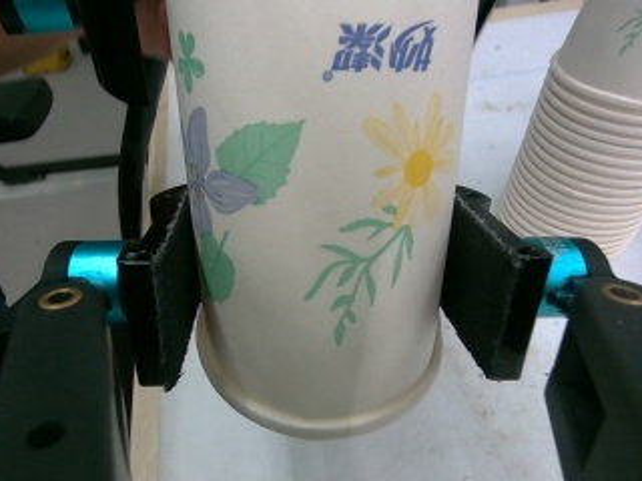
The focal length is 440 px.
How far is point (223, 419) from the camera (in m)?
0.200
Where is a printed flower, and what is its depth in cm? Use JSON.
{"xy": [418, 145], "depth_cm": 7.6}
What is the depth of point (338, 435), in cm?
9.6
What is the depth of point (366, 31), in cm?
6.5
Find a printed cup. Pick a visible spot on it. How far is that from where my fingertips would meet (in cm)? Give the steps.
Where the fingertips would meet: pixel (314, 273), depth ~ 11.2 cm
Printed cup: pixel (324, 87), depth ~ 6.8 cm
Forward = object depth - fingertip depth = 6.8 - 11.2 = -4.4 cm
Right of the fingertips ~ -0.2 cm
Down from the fingertips ~ -3.3 cm
Total distance = sqrt(forward**2 + right**2 + down**2) = sqrt((-4.4)**2 + (-0.2)**2 + (-3.3)**2) = 5.5 cm
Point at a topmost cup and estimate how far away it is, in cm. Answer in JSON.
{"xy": [630, 53], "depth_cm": 17.7}
